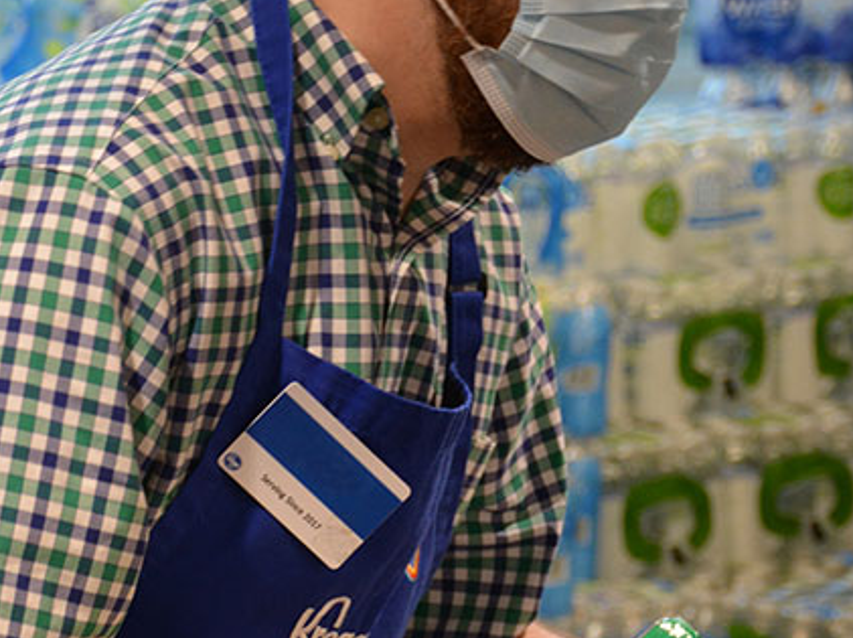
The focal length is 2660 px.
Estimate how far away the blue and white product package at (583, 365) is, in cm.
431.2
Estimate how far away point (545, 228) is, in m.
4.29
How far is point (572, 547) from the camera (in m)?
4.35
